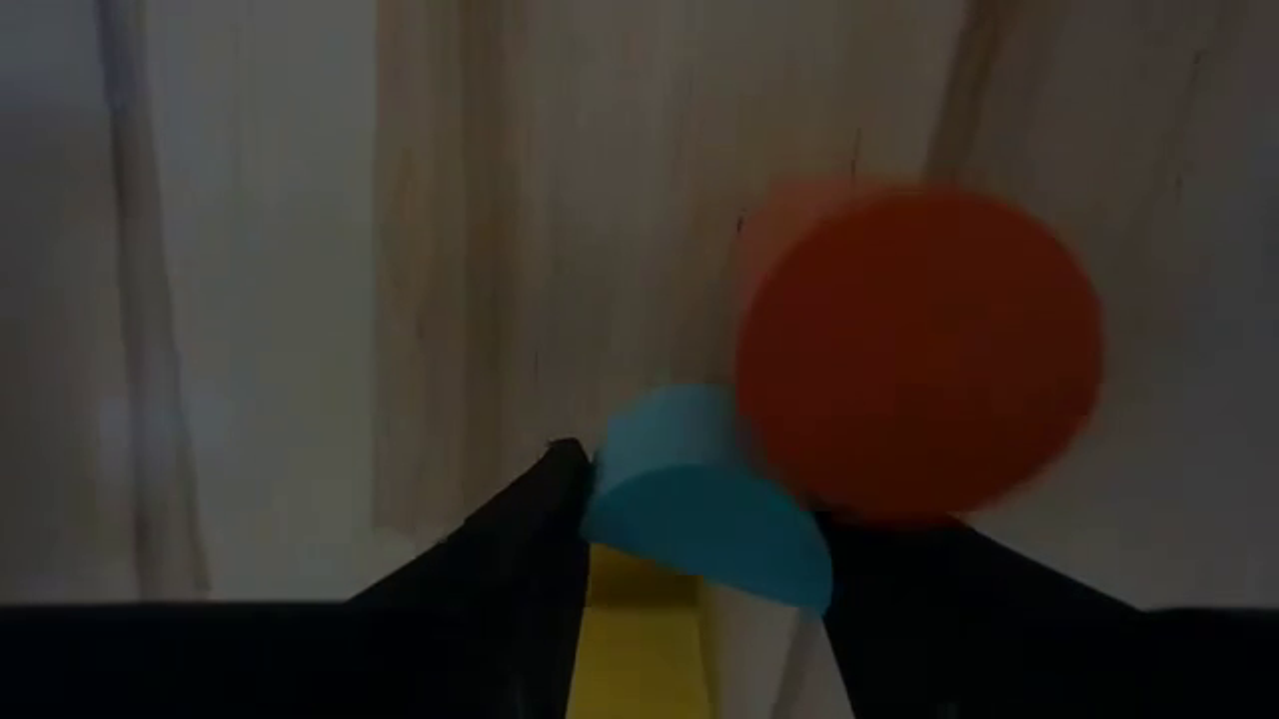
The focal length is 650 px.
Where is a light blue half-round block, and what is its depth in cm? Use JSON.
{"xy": [686, 508], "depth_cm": 8.1}
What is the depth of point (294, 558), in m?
0.15
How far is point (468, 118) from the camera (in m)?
0.11
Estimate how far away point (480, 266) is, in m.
0.12
